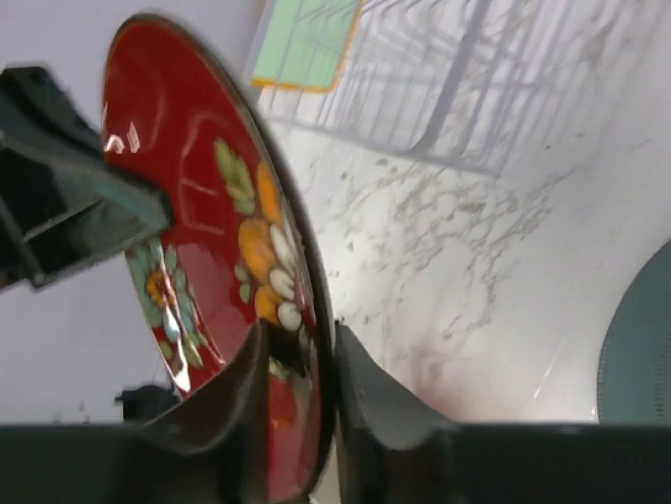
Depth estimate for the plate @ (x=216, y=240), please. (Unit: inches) about 6.3 inches
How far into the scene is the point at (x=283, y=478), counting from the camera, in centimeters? about 13.9 centimeters
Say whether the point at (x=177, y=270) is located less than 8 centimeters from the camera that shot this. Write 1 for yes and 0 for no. 0
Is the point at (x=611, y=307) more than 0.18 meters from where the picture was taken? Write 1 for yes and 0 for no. 1
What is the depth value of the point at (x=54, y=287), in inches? about 29.4 inches
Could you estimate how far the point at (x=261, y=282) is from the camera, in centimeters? about 13.7 centimeters
